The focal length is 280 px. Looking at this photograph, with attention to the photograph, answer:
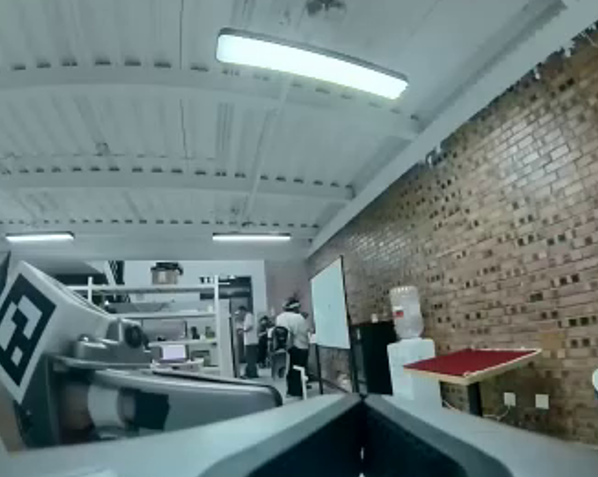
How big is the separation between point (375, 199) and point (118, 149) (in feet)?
9.44

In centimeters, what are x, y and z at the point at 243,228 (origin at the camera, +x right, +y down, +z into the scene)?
(-100.0, -18.3, 507.2)

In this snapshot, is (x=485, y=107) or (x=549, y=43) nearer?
(x=549, y=43)

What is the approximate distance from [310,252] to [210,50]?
4.02 metres

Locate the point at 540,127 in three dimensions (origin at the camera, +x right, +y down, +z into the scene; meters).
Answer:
(1.413, -0.726, 1.246)

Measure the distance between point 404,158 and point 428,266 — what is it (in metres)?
1.15

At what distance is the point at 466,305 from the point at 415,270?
67.7cm

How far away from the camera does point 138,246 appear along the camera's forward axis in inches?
191.83

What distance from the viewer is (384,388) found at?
7.548 feet

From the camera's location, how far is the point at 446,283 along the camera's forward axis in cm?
201.1

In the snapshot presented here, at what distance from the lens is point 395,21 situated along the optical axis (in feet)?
5.08

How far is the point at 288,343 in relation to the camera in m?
3.94

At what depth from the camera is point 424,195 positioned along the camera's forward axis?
233.0cm

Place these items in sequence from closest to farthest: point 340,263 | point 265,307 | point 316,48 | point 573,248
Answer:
point 573,248, point 316,48, point 340,263, point 265,307

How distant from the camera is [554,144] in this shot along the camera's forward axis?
45.58 inches

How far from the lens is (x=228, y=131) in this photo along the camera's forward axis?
2.70m

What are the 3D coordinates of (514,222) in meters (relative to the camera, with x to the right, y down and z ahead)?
(1.345, -0.125, 1.430)

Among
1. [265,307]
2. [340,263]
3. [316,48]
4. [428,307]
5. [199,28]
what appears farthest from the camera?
[265,307]

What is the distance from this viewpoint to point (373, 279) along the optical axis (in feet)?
10.37

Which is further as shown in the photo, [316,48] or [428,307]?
[428,307]

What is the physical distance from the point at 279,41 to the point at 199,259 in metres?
4.26

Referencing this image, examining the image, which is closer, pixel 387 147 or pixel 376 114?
pixel 376 114

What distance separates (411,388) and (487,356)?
2.410ft
